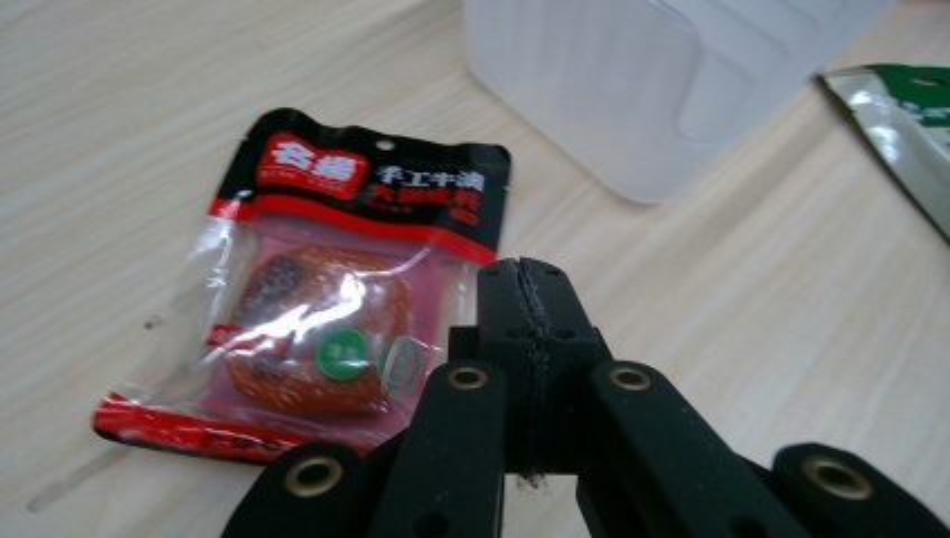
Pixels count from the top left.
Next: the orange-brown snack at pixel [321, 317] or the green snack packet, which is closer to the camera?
the orange-brown snack

